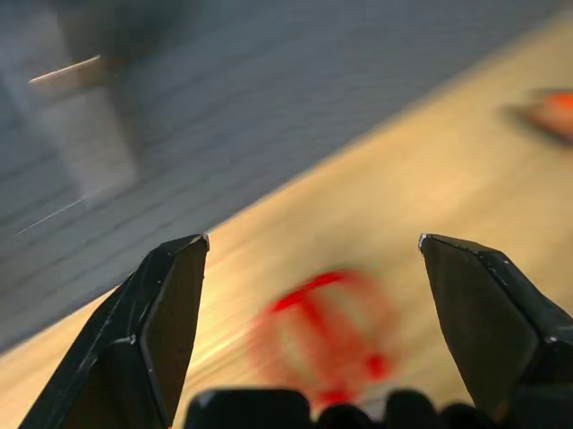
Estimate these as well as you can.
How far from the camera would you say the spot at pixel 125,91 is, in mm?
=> Around 195 mm.
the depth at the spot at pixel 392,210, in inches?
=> Maybe 11.4 in.
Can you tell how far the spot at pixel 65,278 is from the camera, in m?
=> Roughly 0.266 m from the viewpoint.
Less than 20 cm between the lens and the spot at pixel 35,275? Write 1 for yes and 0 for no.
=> 0
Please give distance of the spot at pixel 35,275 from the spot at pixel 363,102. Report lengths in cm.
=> Somewhere around 29.1 cm.
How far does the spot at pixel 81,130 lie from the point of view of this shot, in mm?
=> About 196 mm from the camera.
